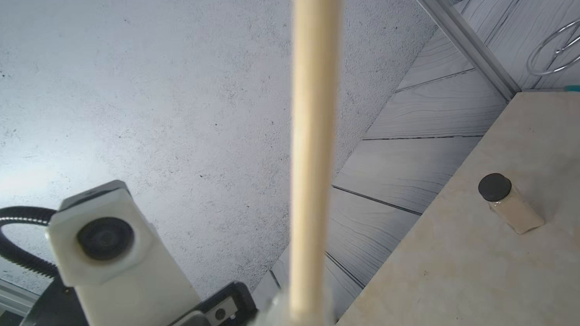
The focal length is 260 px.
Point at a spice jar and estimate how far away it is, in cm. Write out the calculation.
Position in the image: (497, 189)
Edges: (485, 176), (529, 229)
Size in pixels = sqrt((529 - 485)^2 + (229 - 176)^2) = 69 px
True size: about 10.5 cm
Depth = focal length * true size / size in pixels = 260 * 10.5 / 69 = 39.6 cm
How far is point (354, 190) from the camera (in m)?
0.634
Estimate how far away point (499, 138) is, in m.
0.567
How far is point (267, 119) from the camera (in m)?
0.563
